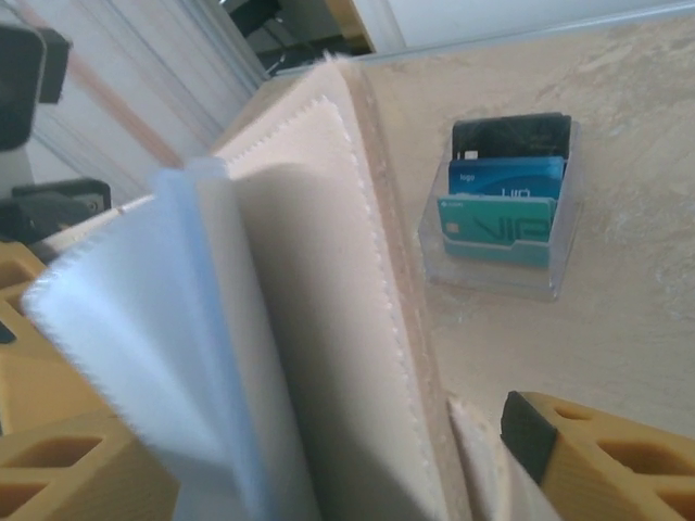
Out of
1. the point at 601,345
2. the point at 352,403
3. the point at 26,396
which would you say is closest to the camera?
the point at 352,403

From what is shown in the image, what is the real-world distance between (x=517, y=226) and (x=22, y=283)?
0.30 m

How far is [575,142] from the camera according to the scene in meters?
0.31

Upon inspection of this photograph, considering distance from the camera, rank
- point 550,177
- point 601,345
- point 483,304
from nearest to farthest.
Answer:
point 601,345
point 550,177
point 483,304

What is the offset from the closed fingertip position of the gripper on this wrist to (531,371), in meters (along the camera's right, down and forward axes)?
(0.126, 0.044, 0.195)

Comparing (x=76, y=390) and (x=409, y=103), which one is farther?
(x=409, y=103)

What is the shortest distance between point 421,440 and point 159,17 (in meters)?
0.85

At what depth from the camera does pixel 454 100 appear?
1.654 feet

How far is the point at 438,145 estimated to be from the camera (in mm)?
470

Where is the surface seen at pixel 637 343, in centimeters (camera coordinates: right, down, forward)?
(18.5, 5.4, 26.8)

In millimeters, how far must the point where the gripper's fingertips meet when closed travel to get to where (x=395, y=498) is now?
31

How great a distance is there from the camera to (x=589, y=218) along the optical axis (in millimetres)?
334

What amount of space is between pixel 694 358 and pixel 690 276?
0.06 metres

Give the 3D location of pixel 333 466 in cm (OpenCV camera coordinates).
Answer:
(-0.2, 3.4, 7.0)

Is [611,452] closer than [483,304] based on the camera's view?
Yes

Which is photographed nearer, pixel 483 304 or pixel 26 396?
pixel 26 396

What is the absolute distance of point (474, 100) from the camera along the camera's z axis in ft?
1.60

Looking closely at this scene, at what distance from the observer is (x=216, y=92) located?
2.670ft

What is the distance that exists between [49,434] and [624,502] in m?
0.09

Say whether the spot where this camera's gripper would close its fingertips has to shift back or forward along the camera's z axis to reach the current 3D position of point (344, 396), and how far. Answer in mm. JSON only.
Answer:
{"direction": "back", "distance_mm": 29}

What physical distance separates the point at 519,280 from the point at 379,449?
298 millimetres

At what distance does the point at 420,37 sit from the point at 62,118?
576mm

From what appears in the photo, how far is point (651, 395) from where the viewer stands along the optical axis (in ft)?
0.82

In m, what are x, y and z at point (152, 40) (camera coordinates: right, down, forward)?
(-0.323, -0.365, 0.713)

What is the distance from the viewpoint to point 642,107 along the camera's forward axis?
0.37 metres

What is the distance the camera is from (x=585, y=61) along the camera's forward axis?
0.44 metres

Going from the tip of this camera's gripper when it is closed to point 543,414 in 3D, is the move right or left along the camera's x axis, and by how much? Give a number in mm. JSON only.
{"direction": "right", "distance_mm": 36}
